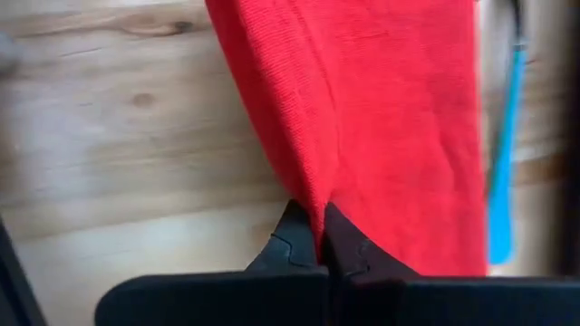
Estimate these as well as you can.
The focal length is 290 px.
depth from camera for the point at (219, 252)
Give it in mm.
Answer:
130
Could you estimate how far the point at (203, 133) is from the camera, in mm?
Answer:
115
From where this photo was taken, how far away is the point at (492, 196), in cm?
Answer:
15.4
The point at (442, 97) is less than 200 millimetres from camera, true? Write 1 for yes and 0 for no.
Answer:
1
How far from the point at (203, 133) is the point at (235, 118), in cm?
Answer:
1.4
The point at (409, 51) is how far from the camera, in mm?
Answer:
120
